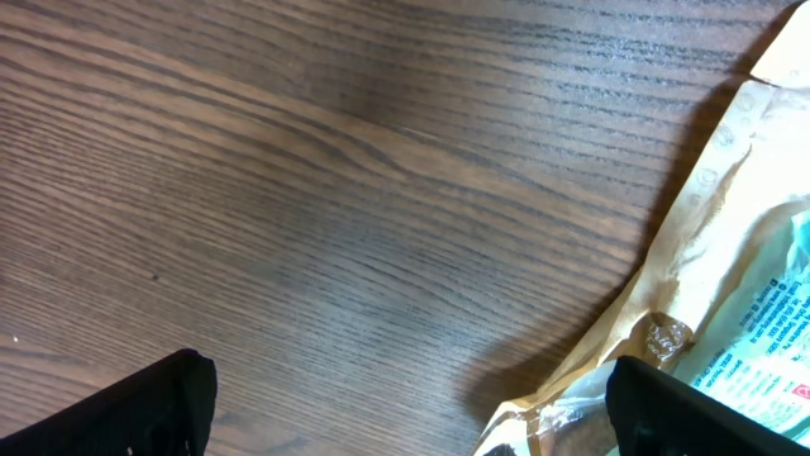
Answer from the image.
To center the gripper's aim on the beige packet at [743, 194], which vertical direction in the camera picture? Tell me briefly.
Up, toward the beige packet at [743, 194].
Please say if the beige packet at [743, 194] is on the left or right of the tool. Tell me briefly.
Right!
How far away along the pointing direction is the beige packet at [743, 194] from the gripper fingertips? I need it in centimetres. Tell me briefly.
The beige packet at [743, 194] is 4.9 centimetres ahead.
